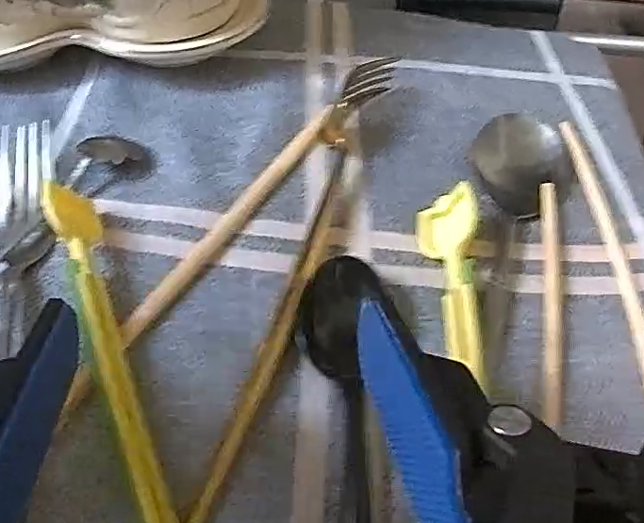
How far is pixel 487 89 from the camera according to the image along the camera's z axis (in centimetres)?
26.7

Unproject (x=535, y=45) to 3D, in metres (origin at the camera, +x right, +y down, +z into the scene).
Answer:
(0.125, -0.115, 0.298)

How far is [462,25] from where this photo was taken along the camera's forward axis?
0.306 meters

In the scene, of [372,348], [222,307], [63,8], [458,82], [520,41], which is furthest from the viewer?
[520,41]

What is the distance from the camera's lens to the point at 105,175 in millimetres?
218

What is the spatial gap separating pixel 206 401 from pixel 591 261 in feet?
0.476

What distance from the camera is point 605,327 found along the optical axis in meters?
0.184

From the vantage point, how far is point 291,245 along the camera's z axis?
0.202m

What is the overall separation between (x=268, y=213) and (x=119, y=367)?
8.2 centimetres

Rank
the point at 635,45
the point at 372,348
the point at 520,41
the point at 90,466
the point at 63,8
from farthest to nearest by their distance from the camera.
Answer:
the point at 635,45, the point at 520,41, the point at 63,8, the point at 90,466, the point at 372,348

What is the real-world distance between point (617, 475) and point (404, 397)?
0.040 m

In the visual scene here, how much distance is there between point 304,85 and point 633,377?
7.46 inches

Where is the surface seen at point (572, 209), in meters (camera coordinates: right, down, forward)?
(0.102, -0.017, 0.219)

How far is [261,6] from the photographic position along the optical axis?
26.4cm

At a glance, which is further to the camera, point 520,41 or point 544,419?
point 520,41

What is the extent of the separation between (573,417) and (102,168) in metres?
0.196

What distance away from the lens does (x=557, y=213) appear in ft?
0.714

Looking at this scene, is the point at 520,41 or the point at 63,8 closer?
the point at 63,8

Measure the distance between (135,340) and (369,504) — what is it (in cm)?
8.6

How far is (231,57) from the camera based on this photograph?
0.274 m

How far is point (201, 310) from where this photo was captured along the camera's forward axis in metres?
0.182

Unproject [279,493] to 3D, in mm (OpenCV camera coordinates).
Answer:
(-9, 63, 147)
